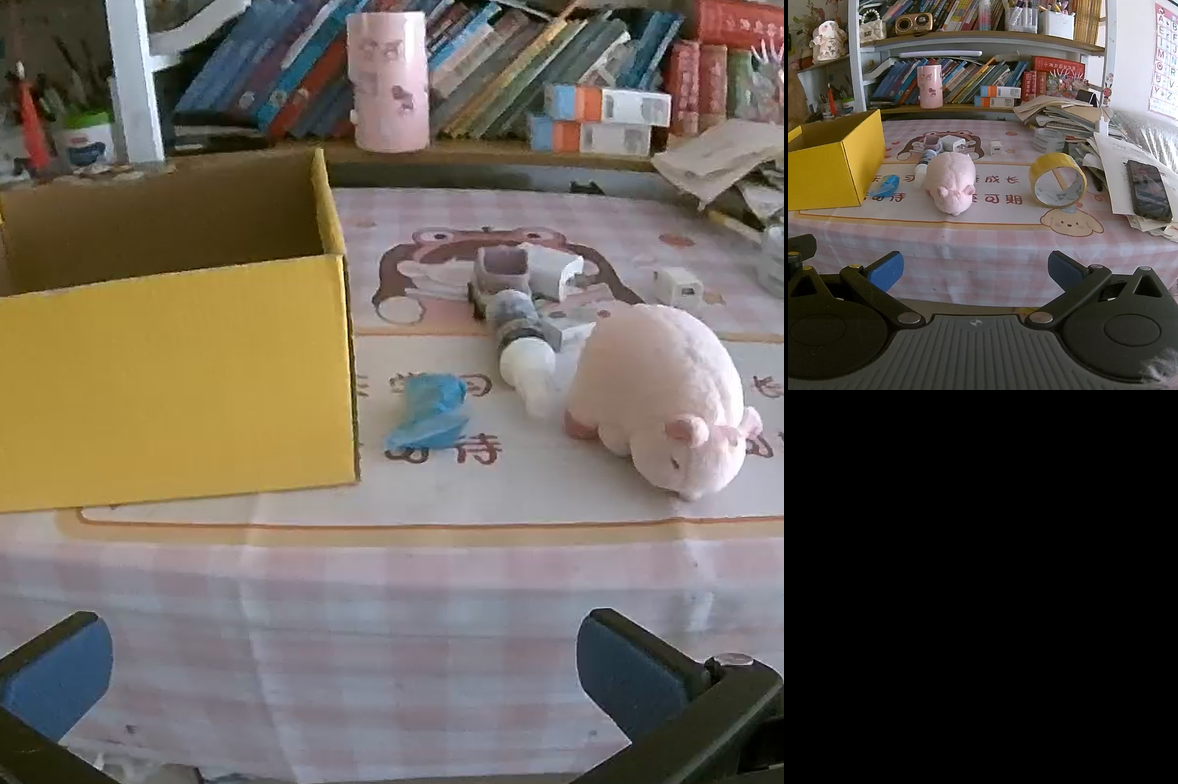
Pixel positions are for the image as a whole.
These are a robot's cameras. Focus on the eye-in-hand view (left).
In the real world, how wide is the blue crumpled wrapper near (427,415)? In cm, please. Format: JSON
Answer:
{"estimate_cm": 3.6}
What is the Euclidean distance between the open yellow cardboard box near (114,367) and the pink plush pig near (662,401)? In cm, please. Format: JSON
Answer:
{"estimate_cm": 24.7}
